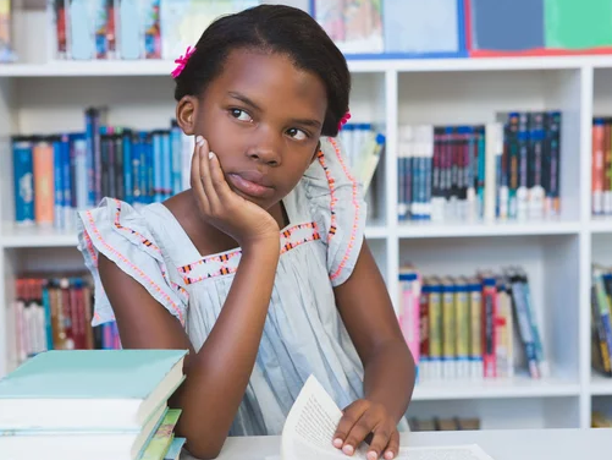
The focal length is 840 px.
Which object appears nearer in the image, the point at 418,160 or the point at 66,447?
the point at 66,447

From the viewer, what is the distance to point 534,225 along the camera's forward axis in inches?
87.1

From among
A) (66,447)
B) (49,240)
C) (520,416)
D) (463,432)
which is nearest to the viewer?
(66,447)

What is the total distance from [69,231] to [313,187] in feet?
3.48

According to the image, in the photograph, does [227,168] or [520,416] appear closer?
[227,168]

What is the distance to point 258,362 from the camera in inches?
49.1

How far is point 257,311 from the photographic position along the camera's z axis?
3.25ft

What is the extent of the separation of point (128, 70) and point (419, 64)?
2.40 feet

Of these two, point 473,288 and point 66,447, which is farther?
point 473,288

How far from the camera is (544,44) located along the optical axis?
2.22 m

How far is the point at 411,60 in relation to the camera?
2159 mm

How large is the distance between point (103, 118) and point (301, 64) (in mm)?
1436

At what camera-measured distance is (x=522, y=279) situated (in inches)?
93.8

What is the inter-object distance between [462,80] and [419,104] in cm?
14

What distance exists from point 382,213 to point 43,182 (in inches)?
36.0

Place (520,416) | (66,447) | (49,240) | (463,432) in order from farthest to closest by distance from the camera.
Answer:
(520,416)
(49,240)
(463,432)
(66,447)

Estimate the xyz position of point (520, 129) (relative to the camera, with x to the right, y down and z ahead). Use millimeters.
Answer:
(590, -277, 2314)

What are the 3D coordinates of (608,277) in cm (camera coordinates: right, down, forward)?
(84, 13, 234)

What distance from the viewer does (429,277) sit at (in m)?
2.47

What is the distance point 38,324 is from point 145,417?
165 cm

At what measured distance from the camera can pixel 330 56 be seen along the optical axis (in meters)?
1.15

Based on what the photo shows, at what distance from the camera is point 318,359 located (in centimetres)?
124

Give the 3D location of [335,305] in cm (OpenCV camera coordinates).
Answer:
(5, 12, 133)
